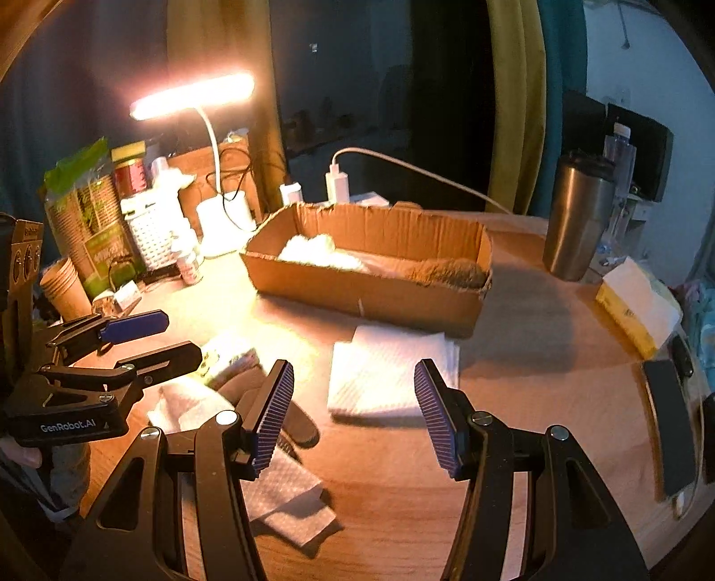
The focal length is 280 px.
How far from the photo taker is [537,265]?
327 millimetres

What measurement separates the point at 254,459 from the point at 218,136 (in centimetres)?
54.2

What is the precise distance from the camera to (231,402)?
0.637 feet

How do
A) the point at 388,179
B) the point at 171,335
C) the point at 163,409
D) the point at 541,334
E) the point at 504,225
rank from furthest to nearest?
the point at 388,179, the point at 504,225, the point at 171,335, the point at 541,334, the point at 163,409

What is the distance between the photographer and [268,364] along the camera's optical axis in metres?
0.248

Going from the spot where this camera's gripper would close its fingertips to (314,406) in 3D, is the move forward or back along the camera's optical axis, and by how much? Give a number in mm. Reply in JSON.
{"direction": "forward", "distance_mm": 83}

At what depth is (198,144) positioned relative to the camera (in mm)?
436

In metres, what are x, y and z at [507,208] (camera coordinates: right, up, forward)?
(0.523, 0.283, 0.799)

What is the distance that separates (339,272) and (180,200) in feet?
1.296

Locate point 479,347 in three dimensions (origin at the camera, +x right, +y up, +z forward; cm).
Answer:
(12.0, -5.3, 23.9)

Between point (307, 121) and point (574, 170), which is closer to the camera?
point (574, 170)

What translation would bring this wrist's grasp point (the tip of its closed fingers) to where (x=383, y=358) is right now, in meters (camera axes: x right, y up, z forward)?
(0.025, -0.021, 0.108)

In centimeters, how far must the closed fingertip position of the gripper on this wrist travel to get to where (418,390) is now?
3.2

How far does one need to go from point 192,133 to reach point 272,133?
0.179 metres

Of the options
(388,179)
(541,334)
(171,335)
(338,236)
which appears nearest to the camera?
(541,334)

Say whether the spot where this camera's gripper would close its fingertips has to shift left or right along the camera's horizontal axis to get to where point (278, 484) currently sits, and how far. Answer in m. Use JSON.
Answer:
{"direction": "left", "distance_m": 0.051}

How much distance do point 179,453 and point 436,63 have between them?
106.1cm

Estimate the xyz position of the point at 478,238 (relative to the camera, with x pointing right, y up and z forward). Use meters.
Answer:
(0.146, 0.063, 0.295)

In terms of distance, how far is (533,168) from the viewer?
0.716 meters

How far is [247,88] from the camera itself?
0.809ft

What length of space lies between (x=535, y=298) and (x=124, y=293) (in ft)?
1.895

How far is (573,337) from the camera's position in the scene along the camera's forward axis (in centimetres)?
22.6

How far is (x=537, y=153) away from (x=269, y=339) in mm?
960

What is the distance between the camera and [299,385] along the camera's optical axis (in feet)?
0.749

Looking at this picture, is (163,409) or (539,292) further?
(539,292)

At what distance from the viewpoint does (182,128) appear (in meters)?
0.434

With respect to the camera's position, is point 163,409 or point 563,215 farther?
point 563,215
